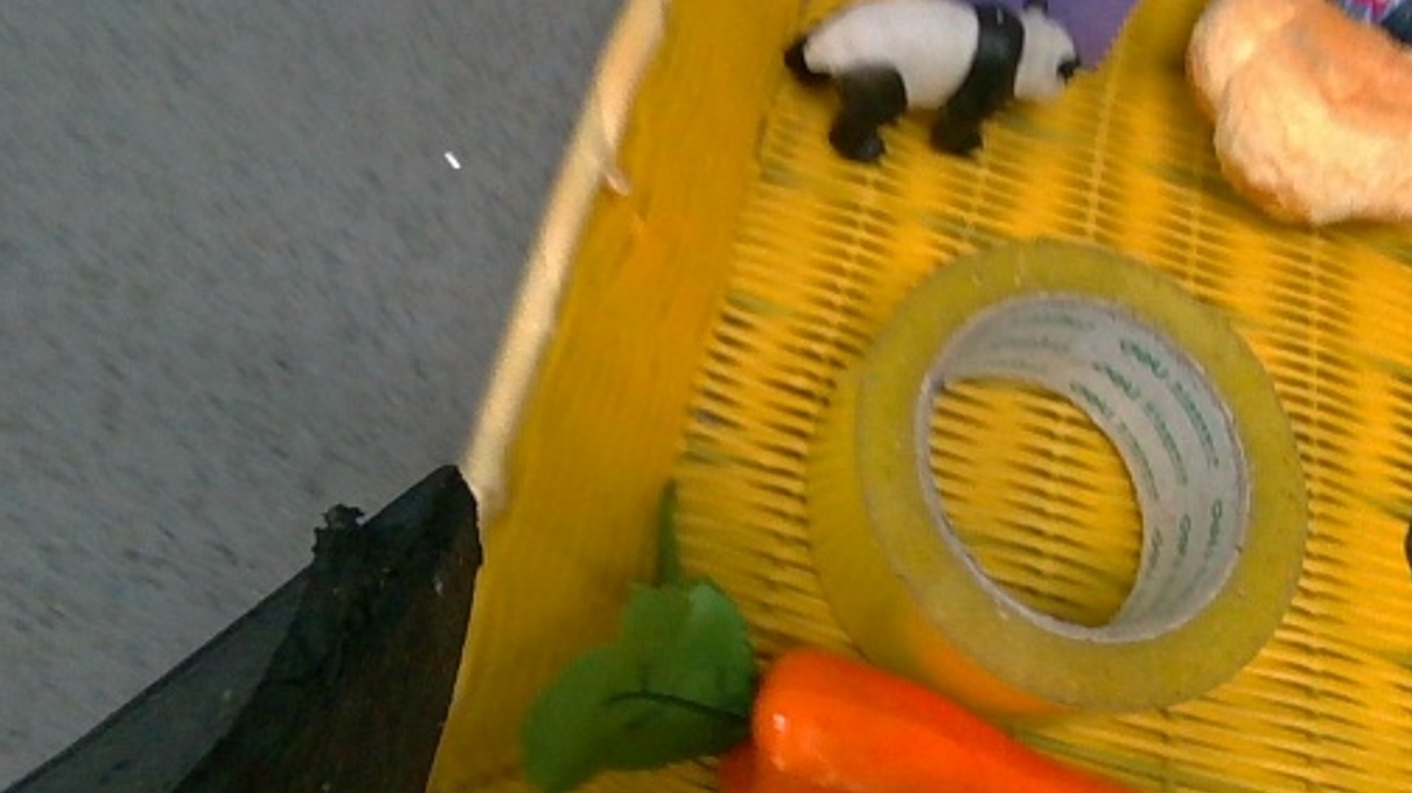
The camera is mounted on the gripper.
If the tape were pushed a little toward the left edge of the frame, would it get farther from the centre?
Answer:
No
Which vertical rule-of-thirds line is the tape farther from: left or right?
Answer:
Left
